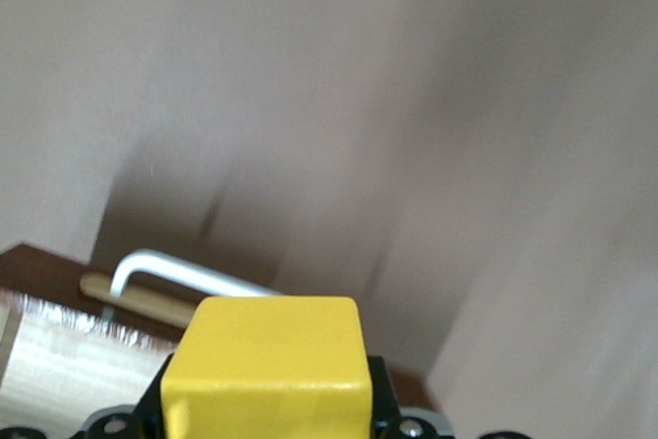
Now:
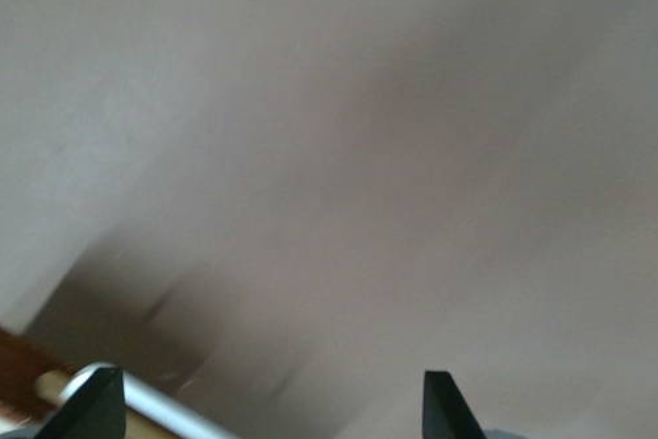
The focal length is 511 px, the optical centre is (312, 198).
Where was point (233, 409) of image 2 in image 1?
hidden
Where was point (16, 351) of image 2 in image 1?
[54, 263]
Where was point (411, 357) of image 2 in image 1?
[514, 202]
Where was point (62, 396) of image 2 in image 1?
[112, 293]
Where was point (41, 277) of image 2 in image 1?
[83, 217]
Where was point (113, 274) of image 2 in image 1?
[154, 193]
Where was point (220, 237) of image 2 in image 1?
[254, 117]
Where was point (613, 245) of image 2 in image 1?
out of view
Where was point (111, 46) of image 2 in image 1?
out of view
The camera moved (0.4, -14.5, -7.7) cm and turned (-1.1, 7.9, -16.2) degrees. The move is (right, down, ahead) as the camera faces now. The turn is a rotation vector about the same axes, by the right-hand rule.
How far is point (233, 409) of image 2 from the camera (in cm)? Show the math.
Same point in image 1: hidden, so can't triangulate
Depth ≈ 58.8 cm
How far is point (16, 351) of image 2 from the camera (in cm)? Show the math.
Same point in image 1: (54, 263)
Lens distortion: small
With the camera's turn undone = (54, 263) rotated by (1.1, -7.9, 16.2) degrees = (-48, 167)
Shift in y = 167 − 351 = -184 px
Pixels from centre = 167 − 198 = -31 px
Depth = (focal length × move down − pixels from centre × move ahead) ÷ shift = (511 × (-14.5) − (-31) × (-7.7)) ÷ (-184) = (-7409.5 − 238.7) ÷ (-184) = -7648.2 ÷ (-184) = 41.6 cm
